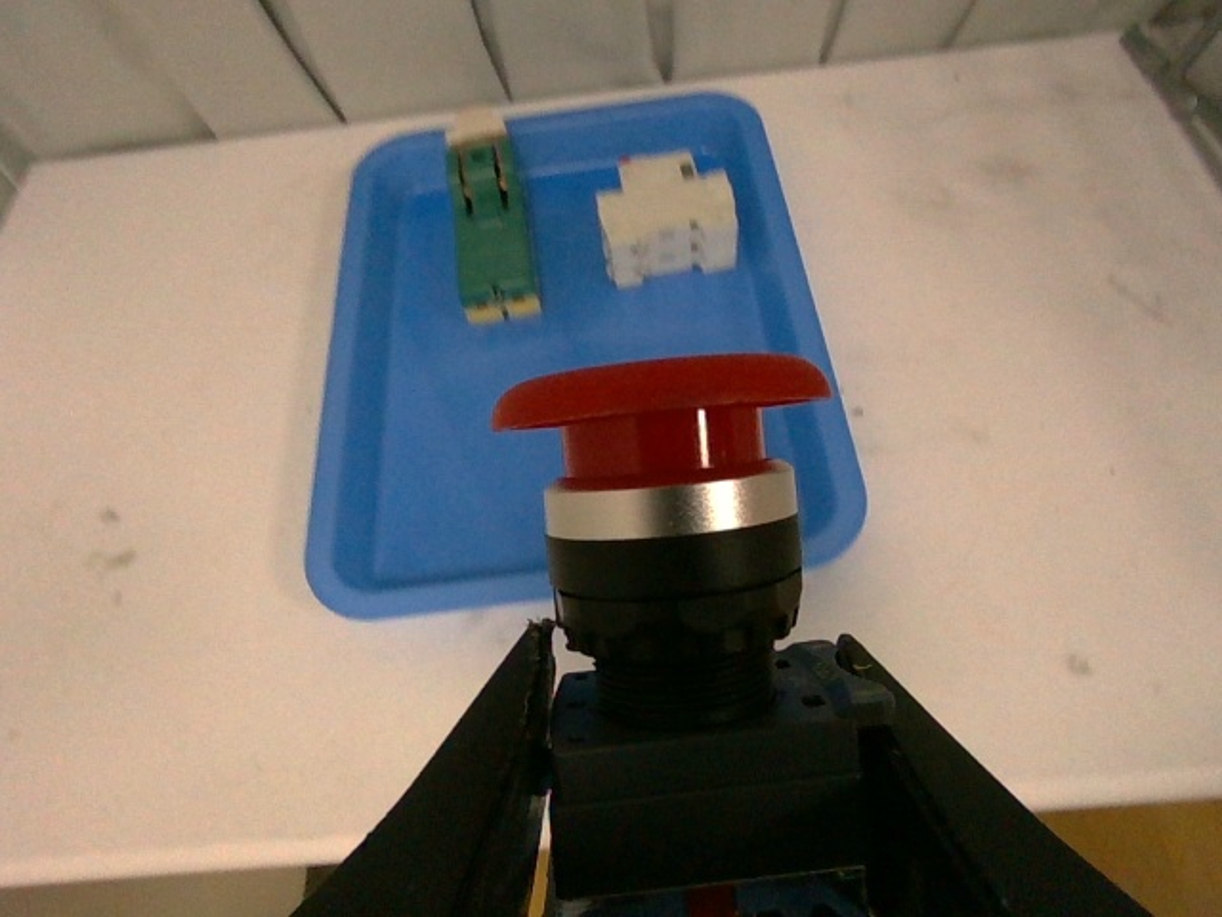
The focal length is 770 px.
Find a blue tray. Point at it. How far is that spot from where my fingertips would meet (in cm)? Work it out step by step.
Where the fingertips would meet: at (677, 630), depth ≈ 10.2 cm
Blue tray: at (426, 514), depth ≈ 39.9 cm
Forward = object depth - fingertip depth = 39.9 - 10.2 = 29.7 cm
Right of the fingertips ≈ -10.5 cm
Down from the fingertips ≈ 0.2 cm
Total distance = √(forward² + right² + down²) = √(29.7² + (-10.5)² + 0.2²) = 31.5 cm
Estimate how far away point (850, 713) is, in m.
0.081
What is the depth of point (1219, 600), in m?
0.340
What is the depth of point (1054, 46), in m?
0.531
